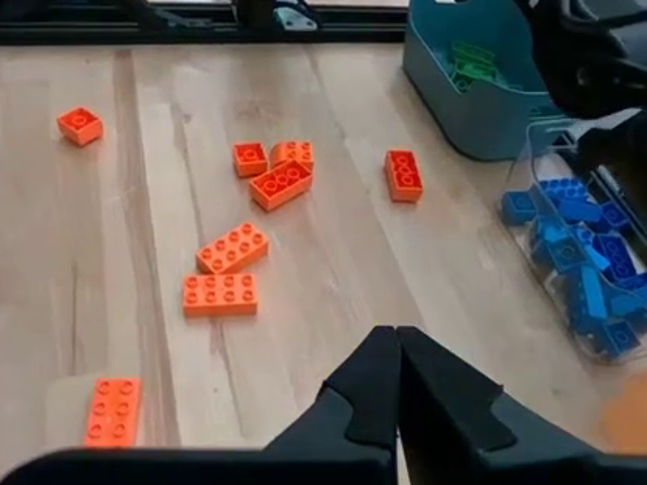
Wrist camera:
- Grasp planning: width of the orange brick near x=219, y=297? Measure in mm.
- Approximately 36 mm.
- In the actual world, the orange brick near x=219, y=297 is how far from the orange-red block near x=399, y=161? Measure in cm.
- Somewhere around 27.0 cm.
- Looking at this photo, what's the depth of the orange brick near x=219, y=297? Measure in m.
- Approximately 0.448 m.
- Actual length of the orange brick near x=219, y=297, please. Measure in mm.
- Looks like 63 mm.
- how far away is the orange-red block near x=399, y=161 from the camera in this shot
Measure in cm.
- Maybe 59.5 cm.
